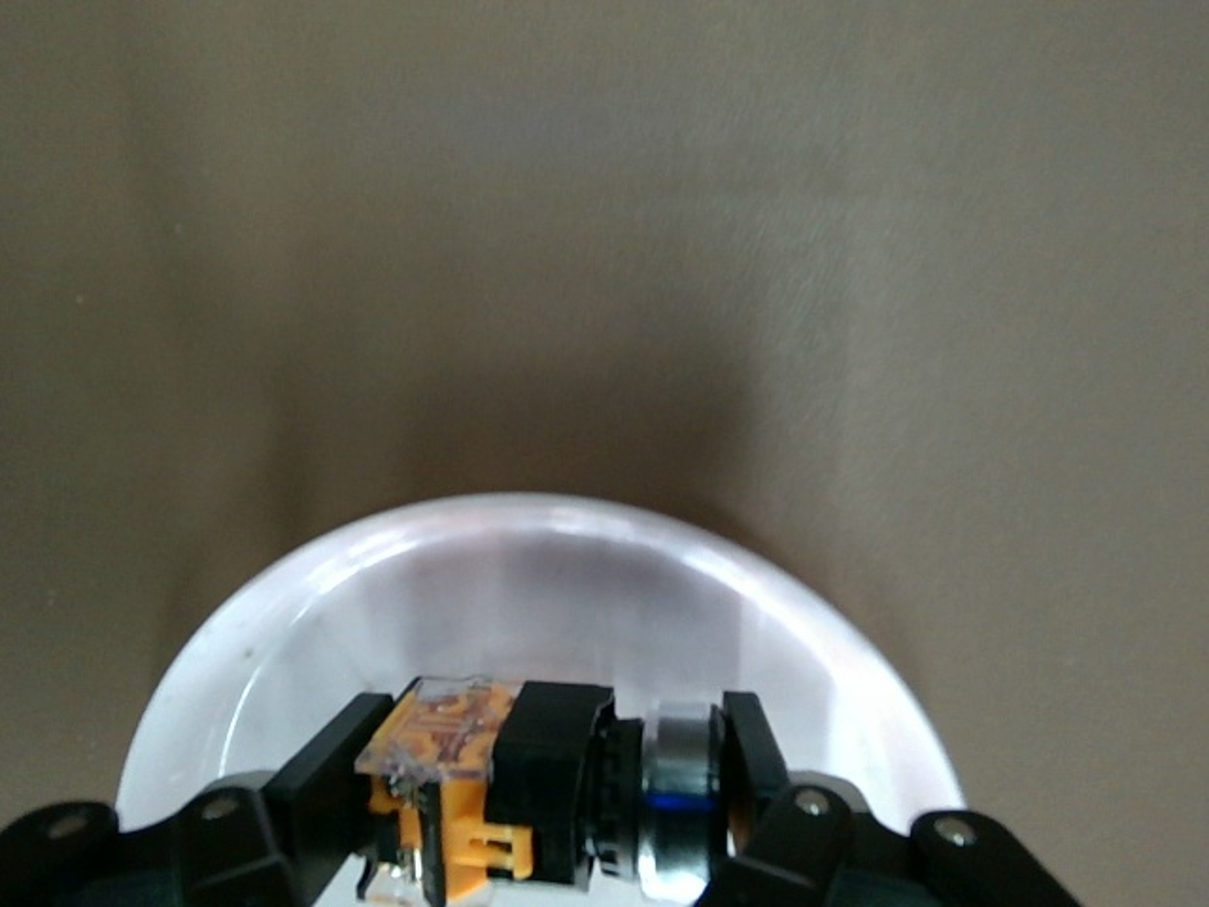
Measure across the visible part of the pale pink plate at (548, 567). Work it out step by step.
Real size ≈ 14.7 cm
Edge pixels: (177, 660), (887, 664)
Size in pixels = sqrt((887 - 177)^2 + (664 - 660)^2) = 710 px
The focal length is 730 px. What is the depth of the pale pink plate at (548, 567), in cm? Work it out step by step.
Distance from the camera = focal length * real size / size in pixels = 730 * 14.7 / 710 = 15.1 cm
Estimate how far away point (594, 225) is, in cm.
15.0
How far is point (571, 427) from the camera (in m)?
0.157
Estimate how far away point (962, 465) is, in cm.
15.3
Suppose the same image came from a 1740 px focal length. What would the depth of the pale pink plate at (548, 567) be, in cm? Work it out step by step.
Distance from the camera = focal length * real size / size in pixels = 1740 * 14.7 / 710 = 36.0 cm
